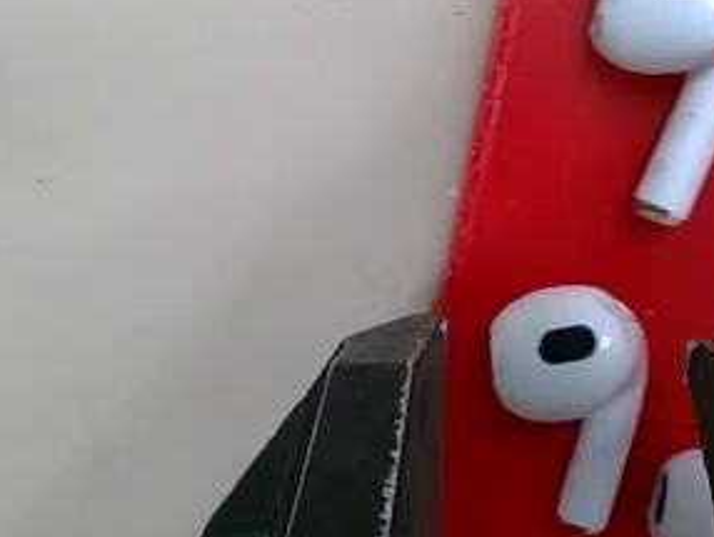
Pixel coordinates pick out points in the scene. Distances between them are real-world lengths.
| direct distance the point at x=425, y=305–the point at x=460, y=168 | 1.7 centimeters |
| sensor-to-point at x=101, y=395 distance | 12.2 centimeters |
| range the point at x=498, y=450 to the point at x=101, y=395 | 4.8 centimeters |
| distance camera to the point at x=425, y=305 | 11.7 centimeters |
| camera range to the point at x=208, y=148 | 11.6 centimeters |
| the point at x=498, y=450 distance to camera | 11.7 centimeters |
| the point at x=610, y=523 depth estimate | 11.7 centimeters |
